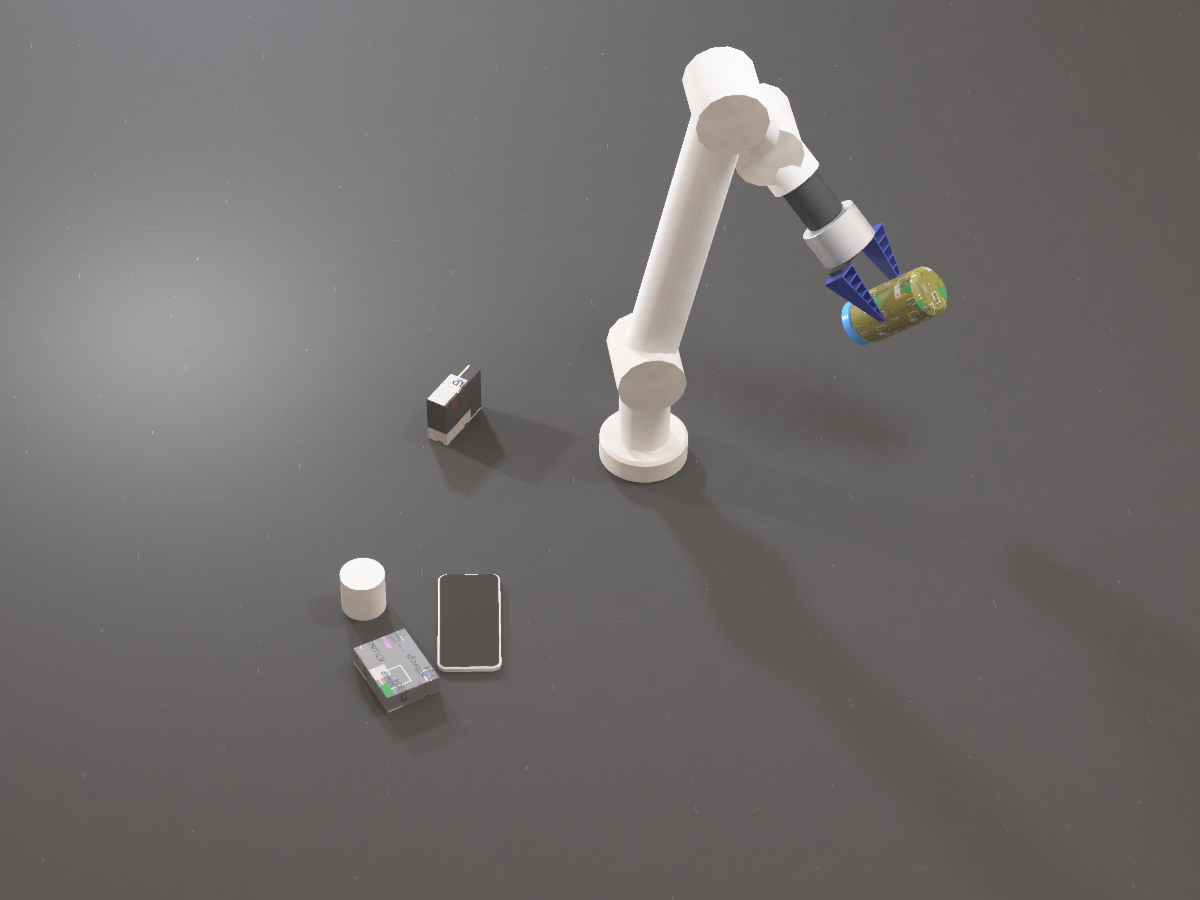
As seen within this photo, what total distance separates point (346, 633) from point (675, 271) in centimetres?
57.9

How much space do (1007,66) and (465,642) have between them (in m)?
1.40

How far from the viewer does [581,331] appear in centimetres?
384.0

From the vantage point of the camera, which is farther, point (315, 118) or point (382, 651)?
point (315, 118)

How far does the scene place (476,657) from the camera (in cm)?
340.1

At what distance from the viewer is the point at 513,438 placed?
3687 millimetres

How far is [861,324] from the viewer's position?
140.16 inches

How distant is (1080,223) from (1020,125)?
231mm

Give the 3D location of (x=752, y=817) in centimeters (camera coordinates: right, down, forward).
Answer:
(17.0, 41.0, 324.1)

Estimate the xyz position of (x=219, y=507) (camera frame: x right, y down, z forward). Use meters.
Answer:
(-0.470, 0.071, 3.588)

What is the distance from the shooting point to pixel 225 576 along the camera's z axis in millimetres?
3502

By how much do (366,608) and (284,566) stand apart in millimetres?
139

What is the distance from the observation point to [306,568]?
3514 mm

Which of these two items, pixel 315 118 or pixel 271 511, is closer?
pixel 271 511

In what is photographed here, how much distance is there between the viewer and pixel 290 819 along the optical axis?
323.0cm

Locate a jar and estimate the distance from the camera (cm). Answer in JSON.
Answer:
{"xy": [897, 306], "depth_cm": 351.5}

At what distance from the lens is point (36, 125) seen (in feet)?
13.61

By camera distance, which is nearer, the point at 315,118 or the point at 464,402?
the point at 464,402
